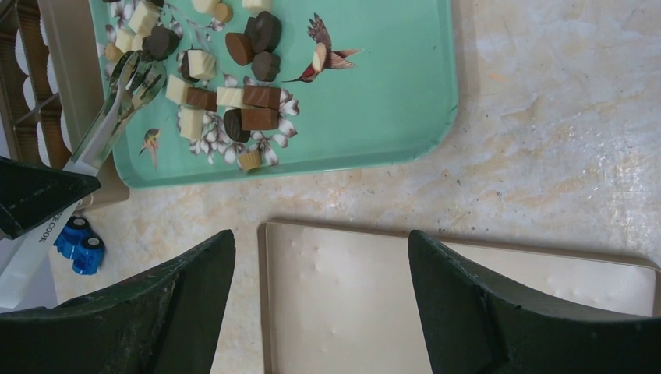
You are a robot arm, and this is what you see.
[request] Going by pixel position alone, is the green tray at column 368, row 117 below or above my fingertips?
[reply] above
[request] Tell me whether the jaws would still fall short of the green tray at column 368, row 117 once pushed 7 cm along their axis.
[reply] yes
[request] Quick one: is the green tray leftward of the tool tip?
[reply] no
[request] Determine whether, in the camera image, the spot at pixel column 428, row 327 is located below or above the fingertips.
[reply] below
